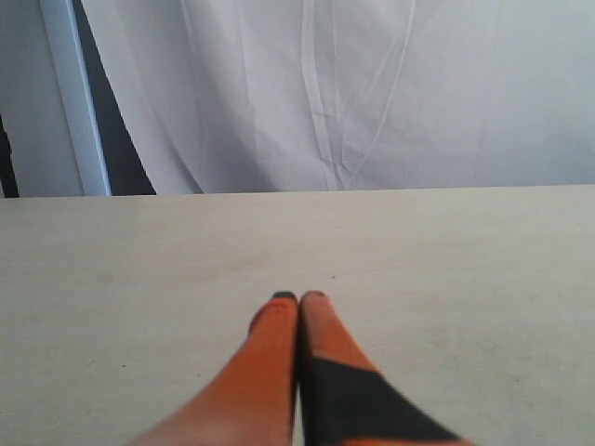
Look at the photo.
the white post near <75, 103> to the point at <464, 180> straight line - 79.5 centimetres
the point at <281, 375> to the point at <130, 205> straight line - 66.5 centimetres
the point at <126, 81> to the point at <182, 125> straight line - 11.1 centimetres
the point at <559, 119> to the point at <416, 425> straight line - 85.6 centimetres
range to the white post near <75, 103> - 96.2 centimetres
